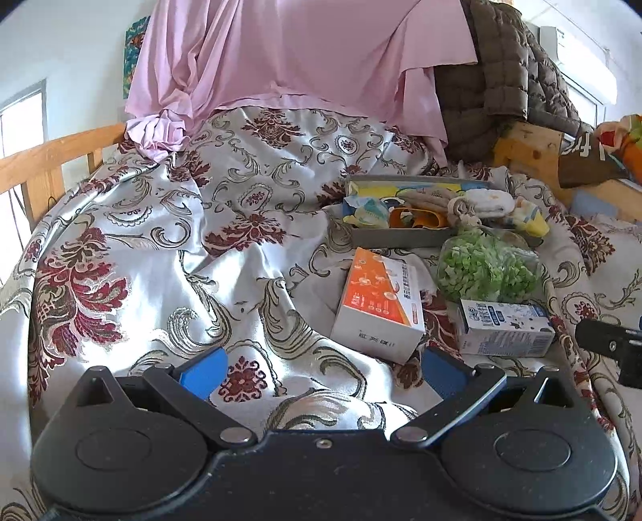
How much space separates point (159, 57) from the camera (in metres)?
0.779

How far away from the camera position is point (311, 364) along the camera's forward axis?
23.9 cm

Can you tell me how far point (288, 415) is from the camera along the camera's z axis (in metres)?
0.146

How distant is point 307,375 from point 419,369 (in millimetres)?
99

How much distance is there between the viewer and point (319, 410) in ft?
0.499

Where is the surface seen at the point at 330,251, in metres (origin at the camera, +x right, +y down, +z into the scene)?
(0.009, -0.035, 0.430)

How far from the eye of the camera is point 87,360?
15.9cm

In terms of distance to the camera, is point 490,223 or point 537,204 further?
point 537,204

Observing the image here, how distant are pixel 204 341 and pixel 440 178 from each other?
2.016 feet

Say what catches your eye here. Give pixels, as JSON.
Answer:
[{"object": "bedspread", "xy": [160, 248]}]

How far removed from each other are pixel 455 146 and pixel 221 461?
0.981 metres

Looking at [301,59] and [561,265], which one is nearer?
[561,265]

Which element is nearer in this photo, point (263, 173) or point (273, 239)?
point (273, 239)

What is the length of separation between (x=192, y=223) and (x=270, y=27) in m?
0.914

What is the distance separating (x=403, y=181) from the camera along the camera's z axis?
0.649m

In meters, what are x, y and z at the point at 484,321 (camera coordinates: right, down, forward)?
(0.168, 0.047, 0.280)

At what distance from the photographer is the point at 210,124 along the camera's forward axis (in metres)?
0.727

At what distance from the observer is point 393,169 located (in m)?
0.696
